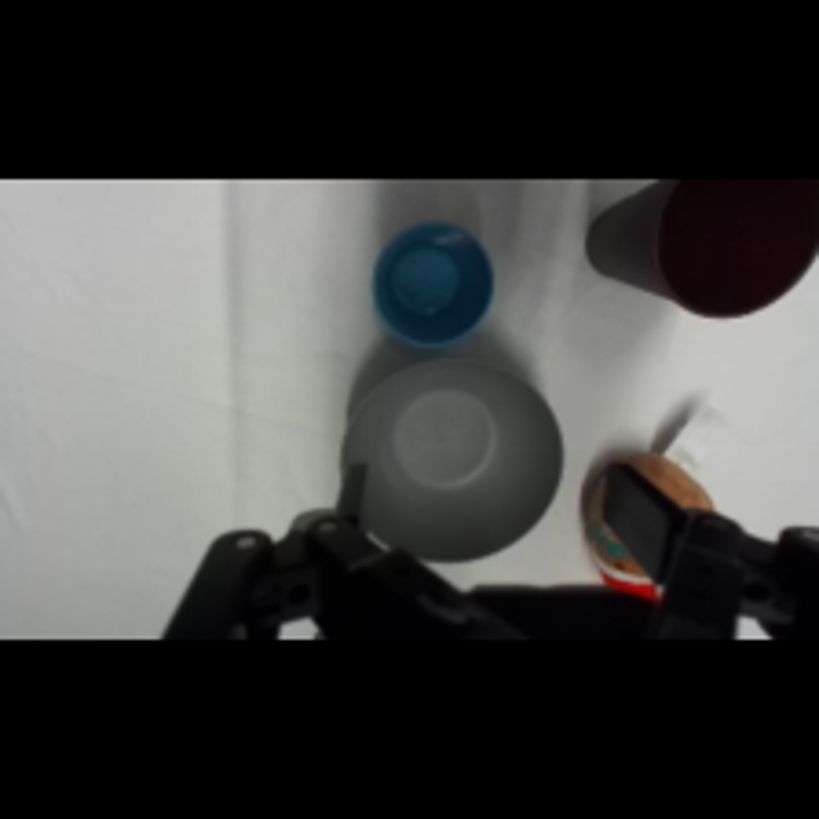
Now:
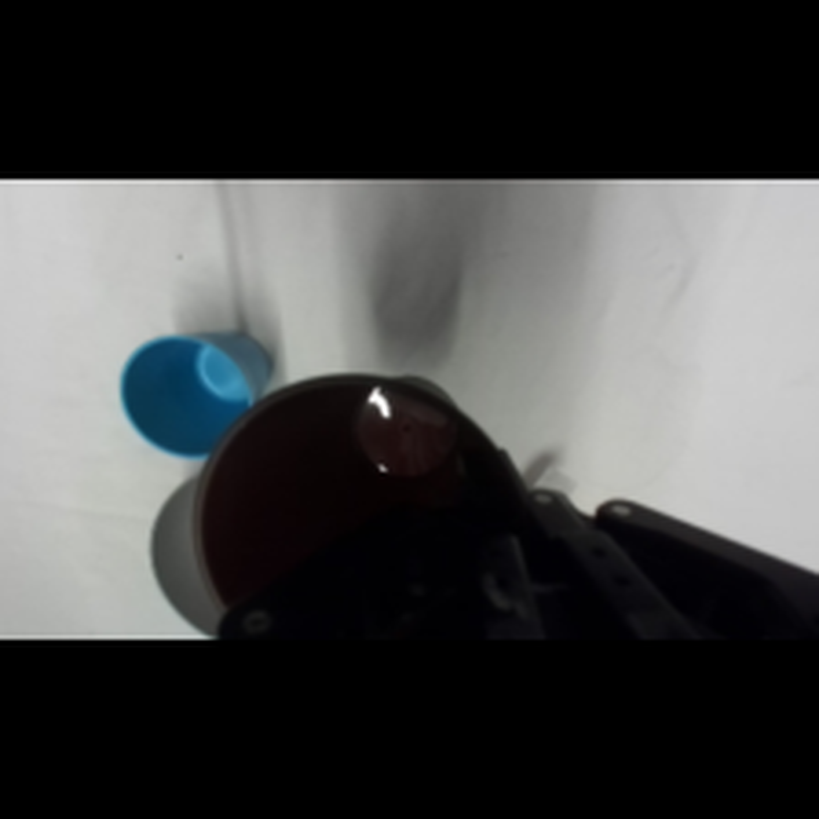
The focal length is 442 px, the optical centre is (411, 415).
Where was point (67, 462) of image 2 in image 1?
[241, 359]
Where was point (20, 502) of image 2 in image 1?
[183, 396]
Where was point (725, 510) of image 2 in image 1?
out of view
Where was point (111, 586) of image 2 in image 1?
[251, 491]
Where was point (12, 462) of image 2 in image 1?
[187, 354]
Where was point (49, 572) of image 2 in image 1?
[194, 470]
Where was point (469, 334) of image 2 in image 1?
hidden
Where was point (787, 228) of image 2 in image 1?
out of view
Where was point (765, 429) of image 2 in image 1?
out of view
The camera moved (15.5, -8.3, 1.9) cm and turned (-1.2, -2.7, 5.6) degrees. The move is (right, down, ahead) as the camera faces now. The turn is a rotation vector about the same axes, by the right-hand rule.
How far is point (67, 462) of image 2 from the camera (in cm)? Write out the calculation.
Same point in image 1: (241, 359)
Lens distortion: small
With the camera's turn undone = (241, 359) rotated by (1.2, 2.7, -5.6) degrees = (259, 366)
Shift in x = 259 - 67 = 192 px
Pixels from centre = 259 - 411 = -152 px
Depth = (focal length · move right - pixels from centre · move ahead) / shift = (442 · 15.5 - (-152) · 1.9) / 192 = (6851 - (-288.8)) / 192 = 7139.8 / 192 = 37.2 cm
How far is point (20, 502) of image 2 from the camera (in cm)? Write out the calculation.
Same point in image 1: (183, 396)
Lens distortion: small
With the camera's turn undone = (183, 396) rotated by (1.2, 2.7, -5.6) degrees = (207, 408)
Shift in x = 207 - 20 = 187 px
Pixels from centre = 207 - 411 = -204 px
Depth = (focal length · move right - pixels from centre · move ahead) / shift = (442 · 15.5 - (-204) · 1.9) / 187 = (6851 - (-387.6)) / 187 = 7238.6 / 187 = 38.7 cm
